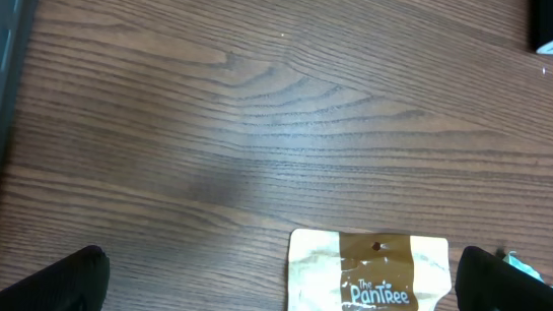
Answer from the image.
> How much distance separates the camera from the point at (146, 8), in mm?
Approximately 253 millimetres
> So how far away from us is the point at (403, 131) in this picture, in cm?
Approximately 30.2 centimetres
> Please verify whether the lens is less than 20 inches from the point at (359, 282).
Yes
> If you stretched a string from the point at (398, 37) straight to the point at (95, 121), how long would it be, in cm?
Approximately 26.6 centimetres
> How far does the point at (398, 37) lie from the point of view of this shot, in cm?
Approximately 29.7 centimetres
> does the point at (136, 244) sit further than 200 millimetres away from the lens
Yes
